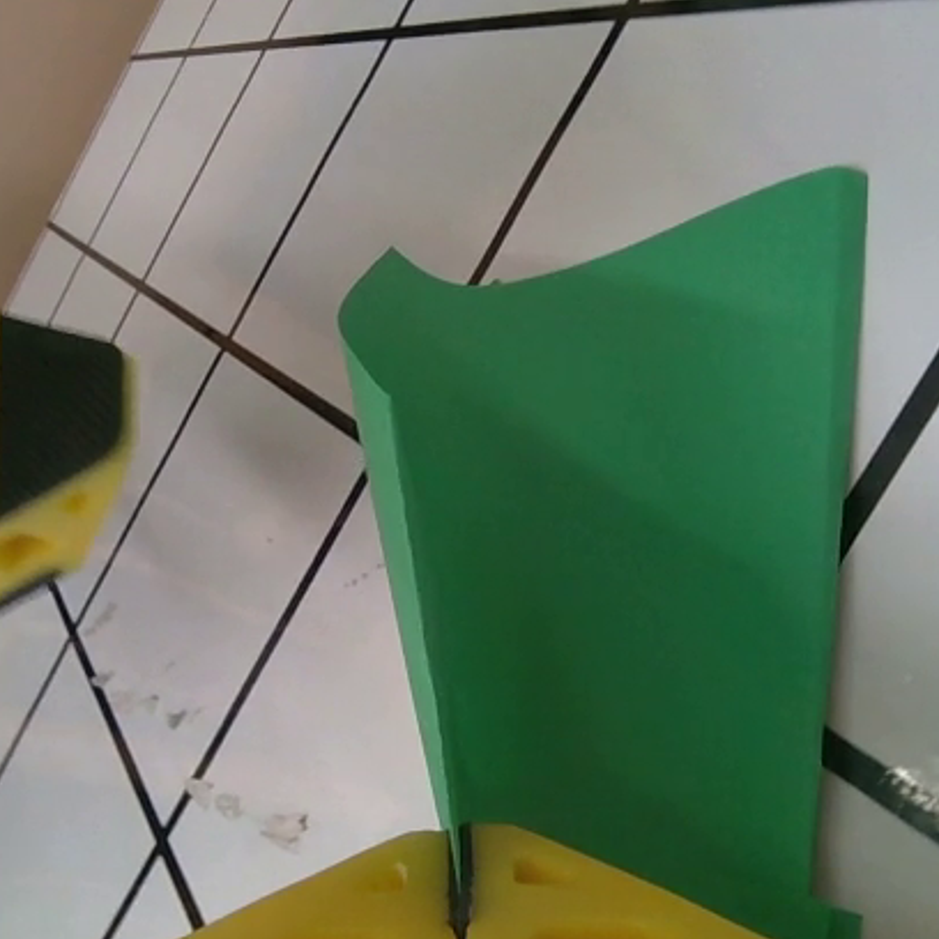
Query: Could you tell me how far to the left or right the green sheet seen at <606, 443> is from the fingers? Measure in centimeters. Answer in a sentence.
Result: The sideways correction needed to align the end effector with the green sheet seen at <606, 443> is 2.3cm right.
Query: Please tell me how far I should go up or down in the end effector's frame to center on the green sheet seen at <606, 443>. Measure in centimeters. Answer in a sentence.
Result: The up/down offset of the green sheet seen at <606, 443> from the tool axis, in the gripper frame, is 2.4cm up.
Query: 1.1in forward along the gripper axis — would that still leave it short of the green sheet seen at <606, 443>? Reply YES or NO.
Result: YES.
